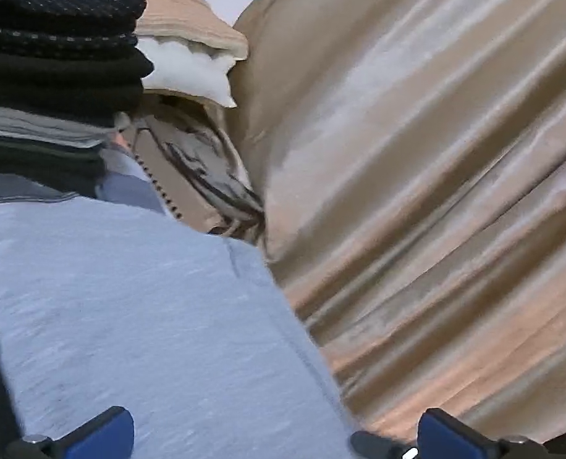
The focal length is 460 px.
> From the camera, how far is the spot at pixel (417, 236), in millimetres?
Depth: 1067mm.
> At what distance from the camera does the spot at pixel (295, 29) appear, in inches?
48.3in, roughly.
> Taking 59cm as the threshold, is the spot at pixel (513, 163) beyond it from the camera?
Yes
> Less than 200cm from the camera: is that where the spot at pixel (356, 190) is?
Yes
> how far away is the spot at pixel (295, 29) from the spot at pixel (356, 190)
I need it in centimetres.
They're about 50.4cm apart.
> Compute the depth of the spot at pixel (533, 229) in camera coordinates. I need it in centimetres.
That's 89.1cm.
